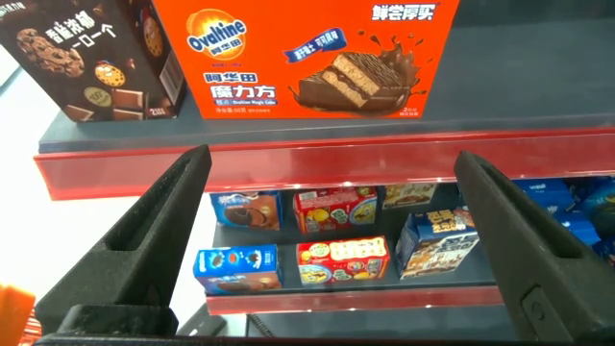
How long do you think the orange chocolate box at column 347, row 259 is, in centimeters? Leave out the unit. 13.9
What depth does the camera see the orange chocolate box at column 347, row 259 at, in centimeters? Leave out the unit. 47.6
I want to know how far the brown cookie box at column 88, row 44 is from the camera. I need it in centimeters. Leave out the unit. 19.2
